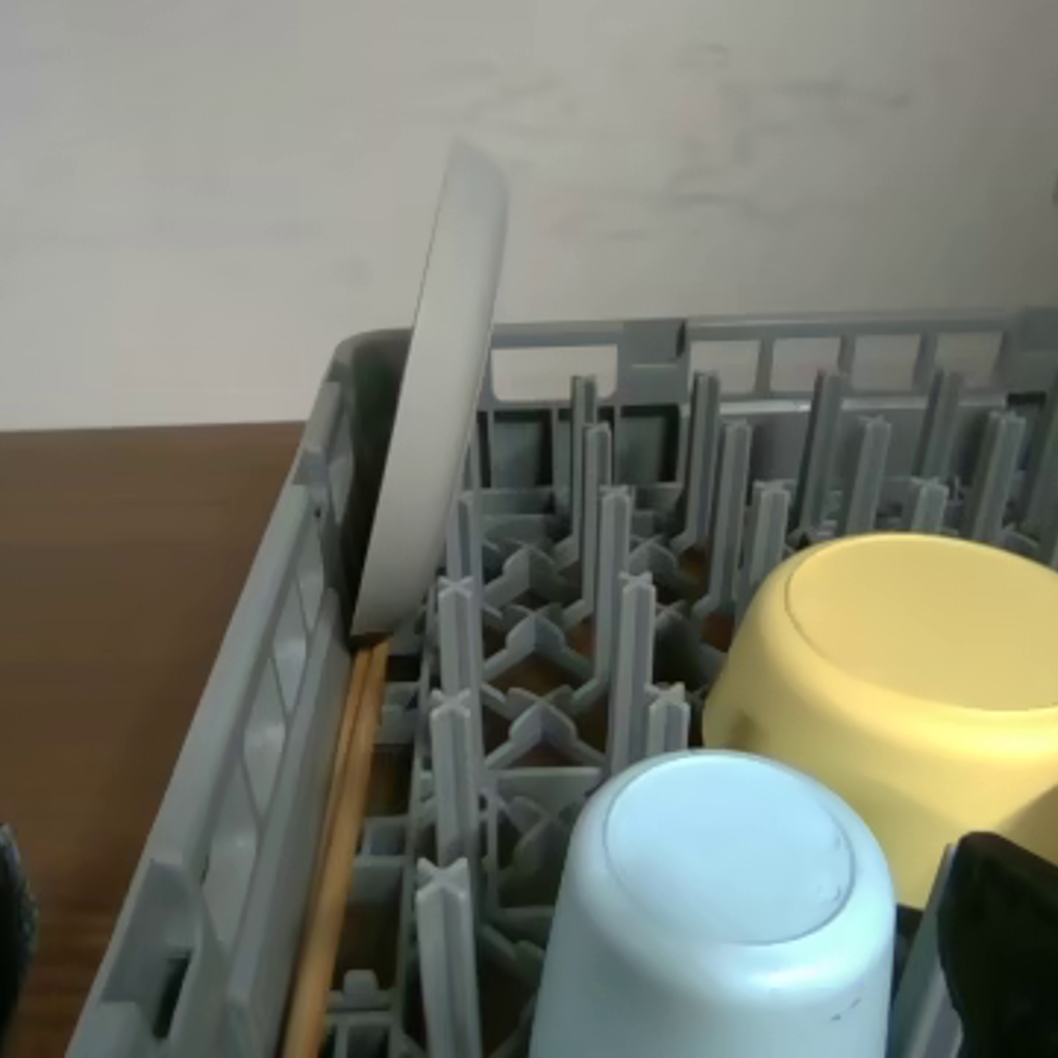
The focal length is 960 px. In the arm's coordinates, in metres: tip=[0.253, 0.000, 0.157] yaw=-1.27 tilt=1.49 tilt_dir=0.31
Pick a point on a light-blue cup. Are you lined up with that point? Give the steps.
Light-blue cup: at (727, 900)
Going straight down, the gripper lands: below the picture
Error right in the picture ≈ 0.039 m
Error up in the picture ≈ 0.044 m
Picture right, in the arm's axes = (cos(yaw), sin(yaw)) = (cos(-1.27), sin(-1.27)) = (0.296, -0.955)
Picture up, in the arm's axes = (-sin(yaw), cos(yaw)) = (0.955, 0.296)
Move = error right × picture right + error up × picture up = 0.039 × (0.296, -0.955) + 0.044 × (0.955, 0.296) = (0.054, -0.024) m
New position = tip + move = (0.253, 0.000) + (0.054, -0.024) = (0.307, -0.024) m
Distance to move = √(0.054² + (-0.024)²) = 0.059 m
Lined up (within 0.02 m)? 0.059 ≥ 0.02, so no
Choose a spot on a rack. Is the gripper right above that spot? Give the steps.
Rack: at (239, 794)
Going straight down, the gripper lands: below the picture
Error right in the picture ≈ -0.062 m
Error up in the picture ≈ 0.099 m
Picture right, in the arm's axes = (cos(yaw), sin(yaw)) = (cos(-1.27), sin(-1.27)) = (0.296, -0.955)
Picture up, in the arm's axes = (-sin(yaw), cos(yaw)) = (0.955, 0.296)
Move = error right × picture right + error up × picture up = -0.062 × (0.296, -0.955) + 0.099 × (0.955, 0.296) = (0.076, 0.089) m
New position = tip + move = (0.253, 0.000) + (0.076, 0.089) = (0.329, 0.089) m
Distance to move = √(0.076² + 0.089²) = 0.117 m
Lined up (within 0.02 m)? 0.117 ≥ 0.02, so no
